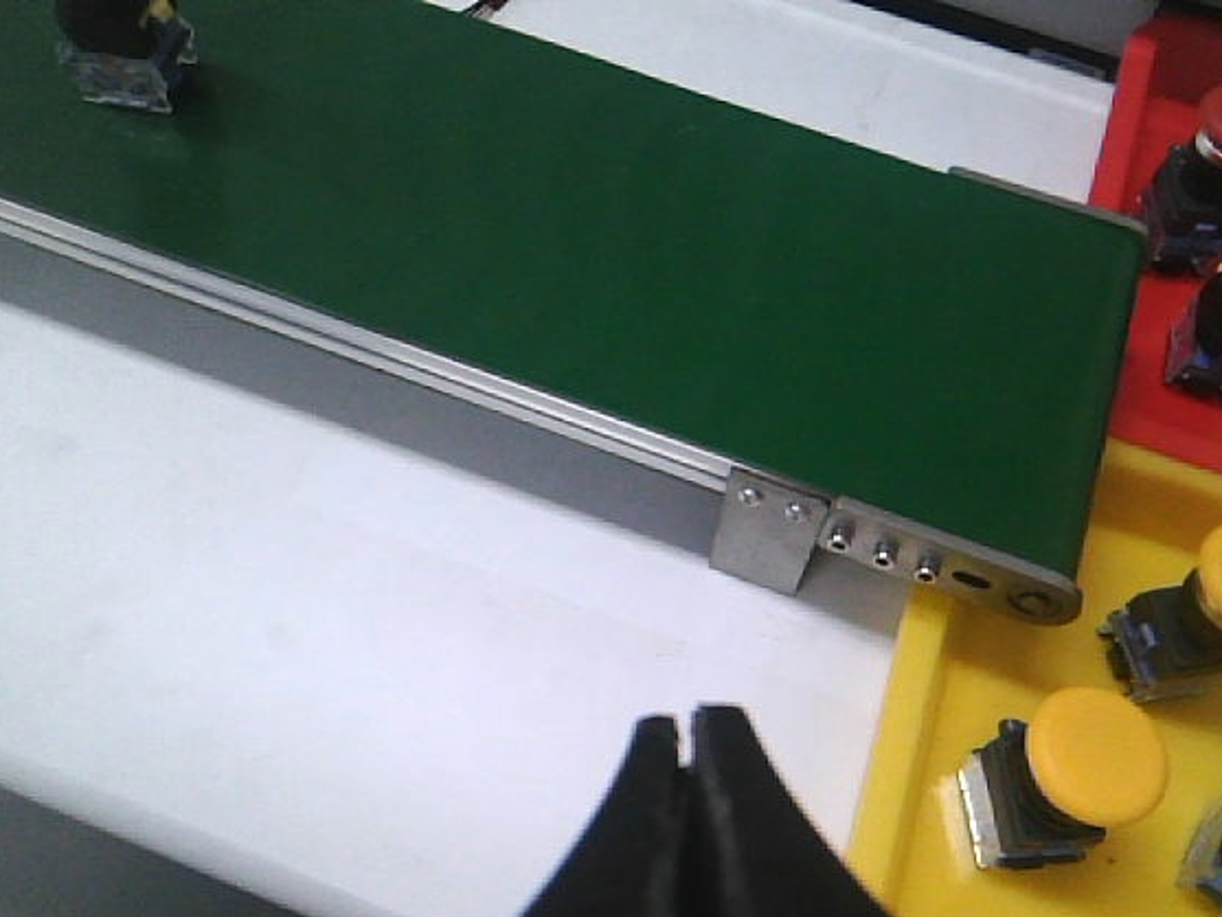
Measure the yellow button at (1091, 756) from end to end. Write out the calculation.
True size ~ 3.7 cm
Endpoints: (1027, 756), (1166, 756)
Size in the image = 1166 - 1027 = 139 px
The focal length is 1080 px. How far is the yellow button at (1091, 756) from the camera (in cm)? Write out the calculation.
Distance = focal length * true size / size in the image = 1080 * 3.7 / 139 = 28.7 cm
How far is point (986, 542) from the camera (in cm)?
32.9
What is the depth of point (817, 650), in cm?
38.3
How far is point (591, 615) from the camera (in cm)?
38.3
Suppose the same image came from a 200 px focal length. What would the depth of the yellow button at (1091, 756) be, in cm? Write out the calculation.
Distance = focal length * true size / size in the image = 200 * 3.7 / 139 = 5.3 cm
